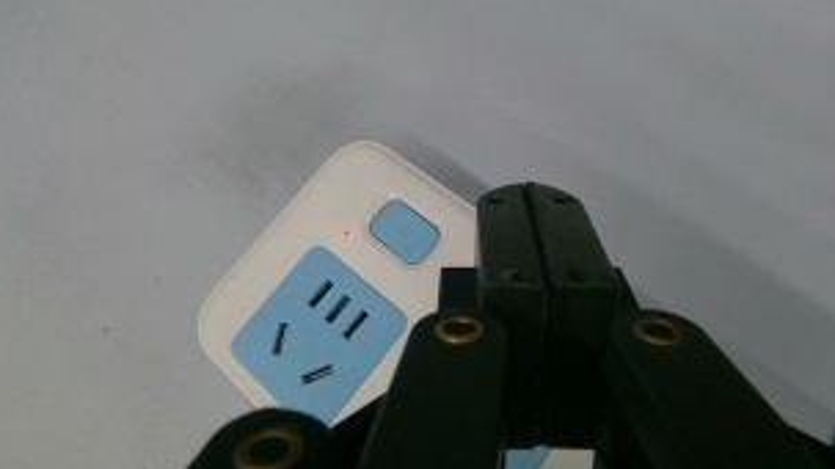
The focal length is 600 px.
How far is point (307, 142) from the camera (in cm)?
20.1
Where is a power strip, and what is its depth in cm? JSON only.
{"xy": [323, 296], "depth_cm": 14.8}
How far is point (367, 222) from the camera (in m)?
0.154
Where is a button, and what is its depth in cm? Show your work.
Position in the image: (403, 230)
Endpoints: (390, 250), (418, 215)
Span in pixels = √((418 - 390)² + (250 - 215)²) = 45 px
Physical span ≈ 1.1 cm
Depth = focal length × physical span / span in pixels = 600 × 1.1 / 45 = 14.7 cm
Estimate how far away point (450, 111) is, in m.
0.195
